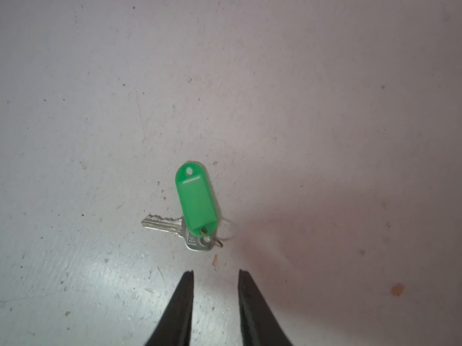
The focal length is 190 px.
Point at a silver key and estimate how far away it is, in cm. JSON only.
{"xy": [167, 225], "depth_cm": 14.0}
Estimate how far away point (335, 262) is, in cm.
12.4
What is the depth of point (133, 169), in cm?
14.8
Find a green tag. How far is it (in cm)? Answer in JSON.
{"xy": [192, 183], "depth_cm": 13.8}
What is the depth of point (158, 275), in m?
0.136
